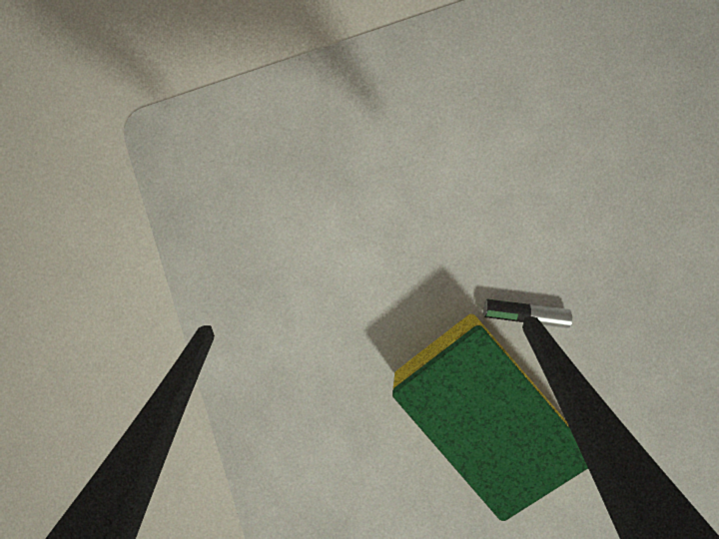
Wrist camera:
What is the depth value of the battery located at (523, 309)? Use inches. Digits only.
8

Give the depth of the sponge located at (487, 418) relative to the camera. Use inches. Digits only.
8

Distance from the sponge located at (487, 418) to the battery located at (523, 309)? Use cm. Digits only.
6

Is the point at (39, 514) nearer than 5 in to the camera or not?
no

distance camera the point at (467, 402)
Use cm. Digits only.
20

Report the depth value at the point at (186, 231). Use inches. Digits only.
9

